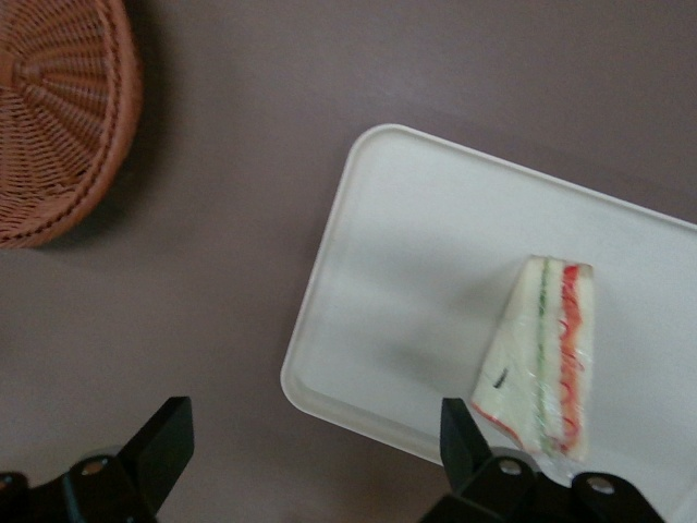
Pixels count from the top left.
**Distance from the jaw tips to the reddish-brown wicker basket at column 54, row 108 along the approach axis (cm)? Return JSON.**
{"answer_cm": 22.4}

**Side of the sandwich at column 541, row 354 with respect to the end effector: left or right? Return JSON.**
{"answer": "right"}

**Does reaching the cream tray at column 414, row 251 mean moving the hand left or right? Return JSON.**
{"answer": "right"}

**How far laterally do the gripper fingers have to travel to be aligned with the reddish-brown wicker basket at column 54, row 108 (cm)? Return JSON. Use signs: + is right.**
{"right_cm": -23.9}

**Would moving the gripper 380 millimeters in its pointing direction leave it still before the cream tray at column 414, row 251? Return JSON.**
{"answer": false}

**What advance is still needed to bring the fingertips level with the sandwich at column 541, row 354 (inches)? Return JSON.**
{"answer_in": 4.6}

